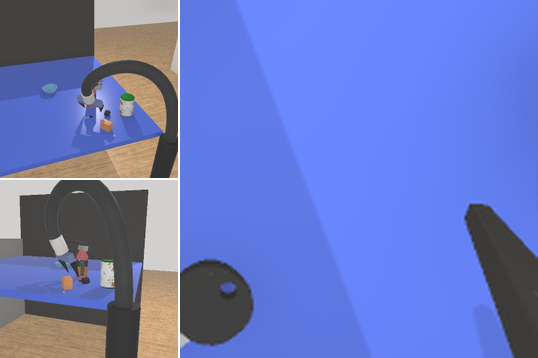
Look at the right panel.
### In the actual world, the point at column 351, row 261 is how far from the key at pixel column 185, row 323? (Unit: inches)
Taking depth into account, the point at column 351, row 261 and the key at pixel column 185, row 323 are 1.5 inches apart.

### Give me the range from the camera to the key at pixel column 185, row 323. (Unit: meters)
The key at pixel column 185, row 323 sits 0.146 meters from the camera.

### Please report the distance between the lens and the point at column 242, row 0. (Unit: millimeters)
The camera sees the point at column 242, row 0 at a depth of 129 millimeters.

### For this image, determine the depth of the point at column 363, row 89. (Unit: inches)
The depth of the point at column 363, row 89 is 5.5 inches.

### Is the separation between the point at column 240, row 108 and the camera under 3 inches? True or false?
false

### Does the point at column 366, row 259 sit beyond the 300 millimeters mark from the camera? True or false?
false

